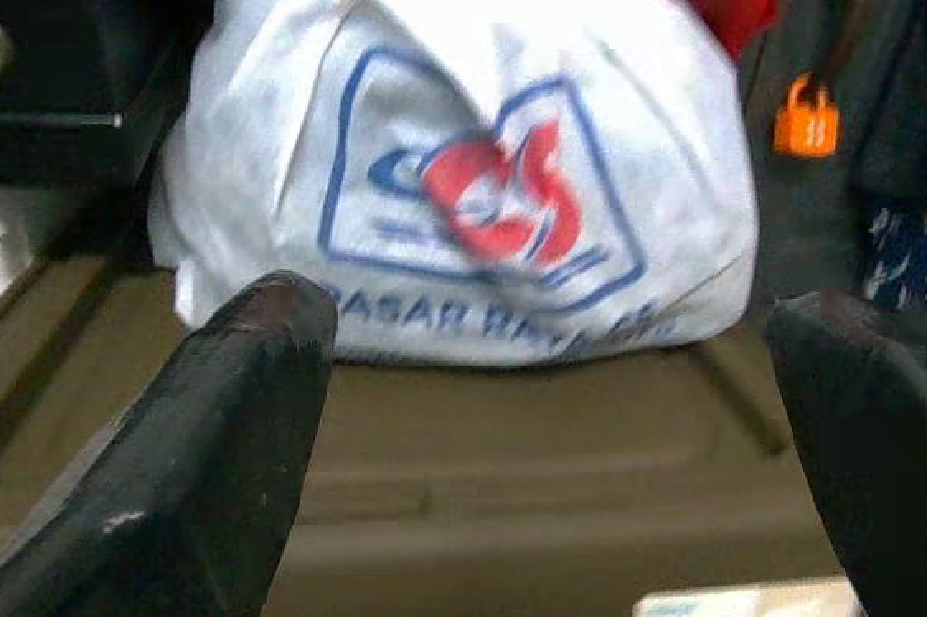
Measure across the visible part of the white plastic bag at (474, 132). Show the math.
Physical size: about 28.1 cm
Endpoints: (181, 118), (746, 145)
Size in the image = sqrt((746 - 181)^2 + (145 - 118)^2) = 566 px
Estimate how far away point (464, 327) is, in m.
0.30
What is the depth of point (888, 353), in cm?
7.2
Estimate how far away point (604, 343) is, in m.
0.32
